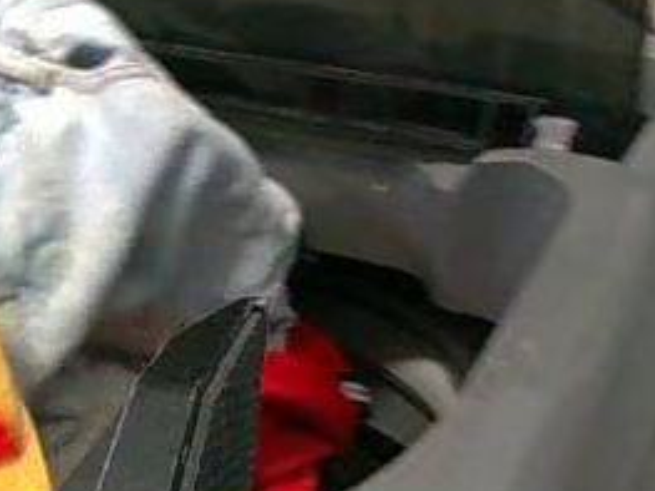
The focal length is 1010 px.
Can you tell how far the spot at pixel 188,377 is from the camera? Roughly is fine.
From where the picture was taken, the spot at pixel 188,377 is about 9 cm away.
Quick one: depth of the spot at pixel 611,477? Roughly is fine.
Looking through the camera, the spot at pixel 611,477 is about 33 cm away.
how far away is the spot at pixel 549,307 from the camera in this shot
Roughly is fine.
Along the camera's viewing axis, the spot at pixel 549,307 is 34 cm out.
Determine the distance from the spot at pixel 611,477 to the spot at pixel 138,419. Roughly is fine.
The distance of the spot at pixel 611,477 from the spot at pixel 138,419 is about 27 cm.
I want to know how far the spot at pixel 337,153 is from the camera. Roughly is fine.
Looking through the camera, the spot at pixel 337,153 is about 51 cm away.
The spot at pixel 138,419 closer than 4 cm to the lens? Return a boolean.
false
